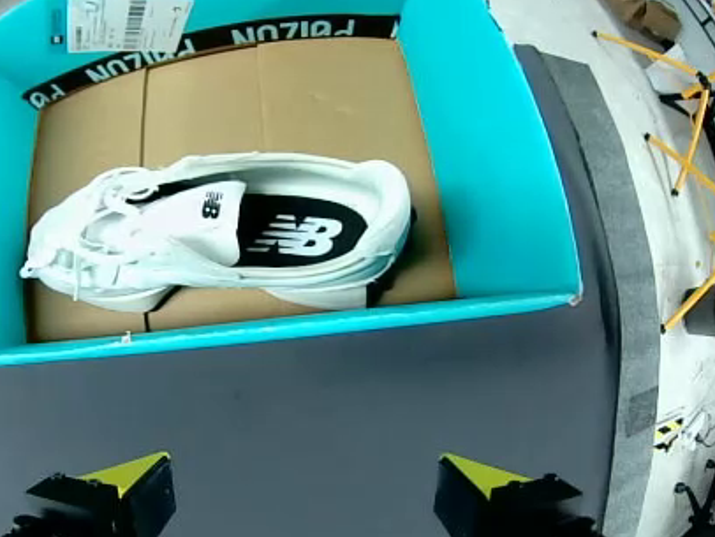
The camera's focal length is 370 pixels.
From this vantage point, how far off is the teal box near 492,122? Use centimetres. 20.4 cm
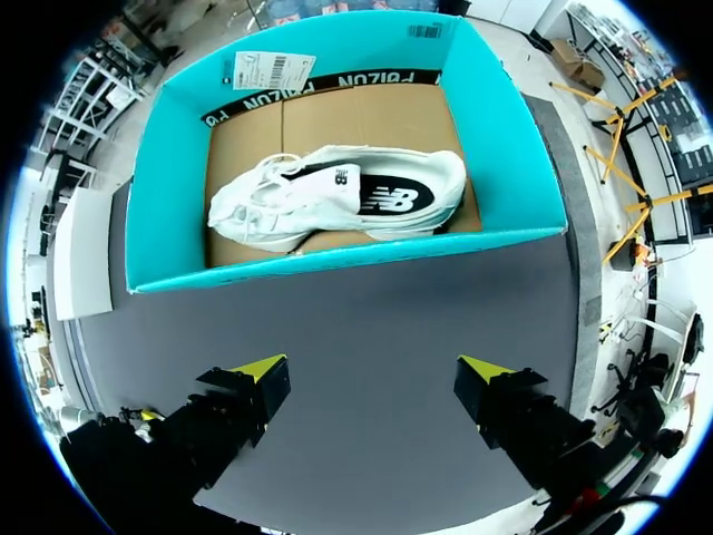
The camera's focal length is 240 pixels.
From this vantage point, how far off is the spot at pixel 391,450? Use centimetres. 29.1 cm
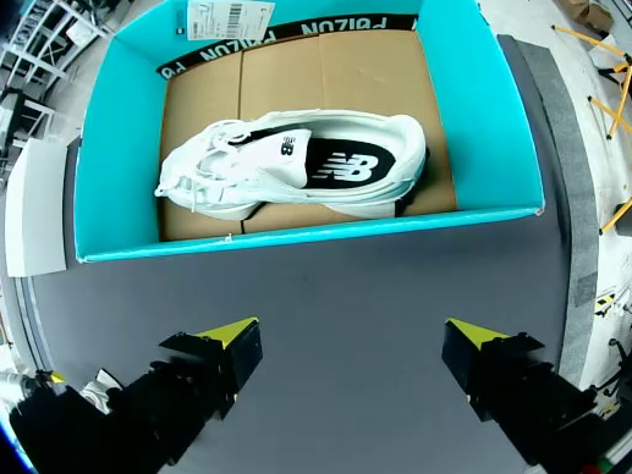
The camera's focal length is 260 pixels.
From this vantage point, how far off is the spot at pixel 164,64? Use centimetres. 27.7 cm
